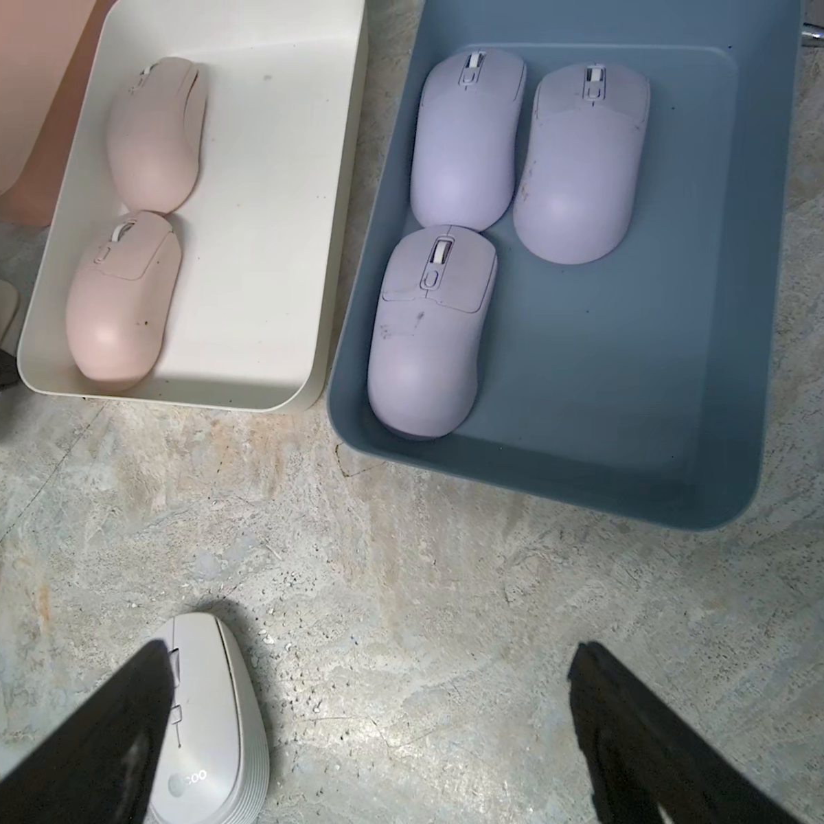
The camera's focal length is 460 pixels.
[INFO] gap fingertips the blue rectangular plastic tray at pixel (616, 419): 0.200 m
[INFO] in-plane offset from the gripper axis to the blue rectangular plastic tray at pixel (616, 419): right by 0.129 m and down by 0.024 m
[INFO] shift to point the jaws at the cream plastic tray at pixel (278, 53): left by 0.065 m and up by 0.153 m
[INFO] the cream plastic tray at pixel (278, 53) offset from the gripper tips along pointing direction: 0.344 m
